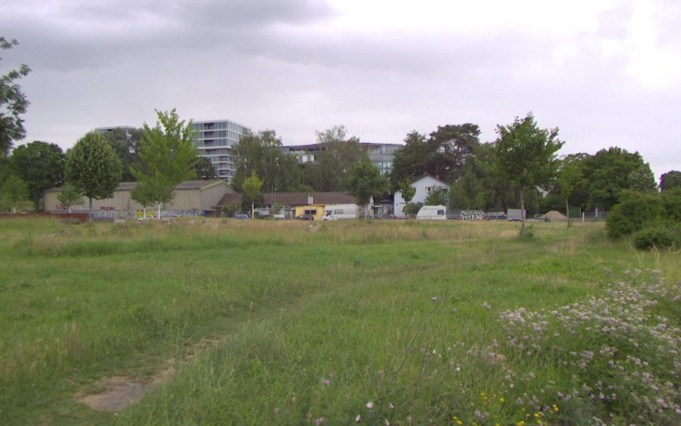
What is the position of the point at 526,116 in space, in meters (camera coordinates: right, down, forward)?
(7.99, -4.03, 24.76)

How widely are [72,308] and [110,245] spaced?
10819 mm

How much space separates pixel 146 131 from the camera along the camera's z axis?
30731 millimetres

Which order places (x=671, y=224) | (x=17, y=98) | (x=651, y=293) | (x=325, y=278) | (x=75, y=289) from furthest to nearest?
(x=17, y=98) → (x=671, y=224) → (x=325, y=278) → (x=75, y=289) → (x=651, y=293)

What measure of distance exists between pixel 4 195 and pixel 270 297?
3161 inches

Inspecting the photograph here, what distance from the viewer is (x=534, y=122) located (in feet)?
80.0

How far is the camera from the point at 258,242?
19.8m

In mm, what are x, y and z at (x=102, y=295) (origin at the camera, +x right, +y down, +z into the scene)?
(-3619, 1211, 8076)

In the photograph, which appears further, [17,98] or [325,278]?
[17,98]

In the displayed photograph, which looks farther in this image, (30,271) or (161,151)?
(161,151)

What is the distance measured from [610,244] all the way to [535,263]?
8518 millimetres

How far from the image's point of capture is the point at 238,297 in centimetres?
814

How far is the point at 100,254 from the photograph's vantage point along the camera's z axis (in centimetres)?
1644

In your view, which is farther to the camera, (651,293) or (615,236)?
(615,236)

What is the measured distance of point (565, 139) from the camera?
962 inches

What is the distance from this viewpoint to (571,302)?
775 cm

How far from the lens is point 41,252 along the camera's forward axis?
15.8 metres

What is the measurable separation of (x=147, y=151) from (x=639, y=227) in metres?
23.8

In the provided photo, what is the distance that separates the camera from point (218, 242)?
1909 centimetres

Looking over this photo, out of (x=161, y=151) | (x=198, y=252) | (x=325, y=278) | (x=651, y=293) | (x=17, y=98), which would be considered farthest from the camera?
(x=161, y=151)

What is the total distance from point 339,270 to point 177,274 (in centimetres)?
361

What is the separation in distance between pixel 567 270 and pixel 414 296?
201 inches

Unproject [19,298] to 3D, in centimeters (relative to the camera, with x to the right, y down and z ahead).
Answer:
(-499, 128, 813)
